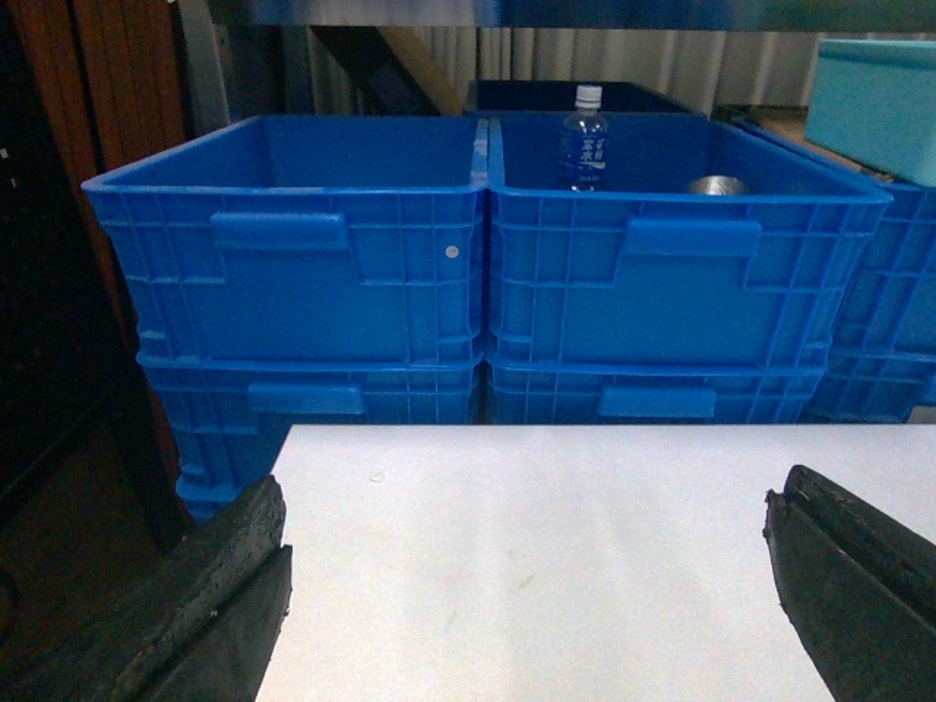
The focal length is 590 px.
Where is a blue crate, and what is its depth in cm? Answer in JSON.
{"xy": [278, 237], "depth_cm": 44.6}
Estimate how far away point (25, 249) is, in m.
0.78
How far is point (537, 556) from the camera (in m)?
0.41
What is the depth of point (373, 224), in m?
0.45
